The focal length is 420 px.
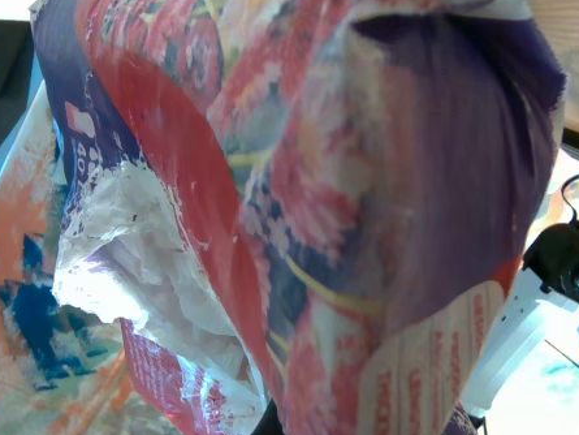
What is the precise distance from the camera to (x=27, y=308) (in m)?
1.160

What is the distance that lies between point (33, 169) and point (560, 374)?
163.3cm

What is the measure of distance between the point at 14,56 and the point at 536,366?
1.602 meters

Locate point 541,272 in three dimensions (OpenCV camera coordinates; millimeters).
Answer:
(299, 66, 471)

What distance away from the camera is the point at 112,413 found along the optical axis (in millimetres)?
1301

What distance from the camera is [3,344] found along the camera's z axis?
1.208 metres

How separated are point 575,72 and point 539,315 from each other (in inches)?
10.91

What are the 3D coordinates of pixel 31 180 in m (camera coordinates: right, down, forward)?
(-0.577, -0.084, 1.011)

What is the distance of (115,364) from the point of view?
1.230 m

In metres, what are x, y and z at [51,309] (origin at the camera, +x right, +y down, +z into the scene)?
(-0.615, 0.239, 1.162)

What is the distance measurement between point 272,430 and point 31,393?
4.893ft

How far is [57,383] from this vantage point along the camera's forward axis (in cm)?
125.9

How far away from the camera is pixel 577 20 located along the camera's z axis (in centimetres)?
25.7

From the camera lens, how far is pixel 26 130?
3.142 feet

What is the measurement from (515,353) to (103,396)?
3.878ft

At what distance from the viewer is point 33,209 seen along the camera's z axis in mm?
1043

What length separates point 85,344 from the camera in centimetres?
120.5
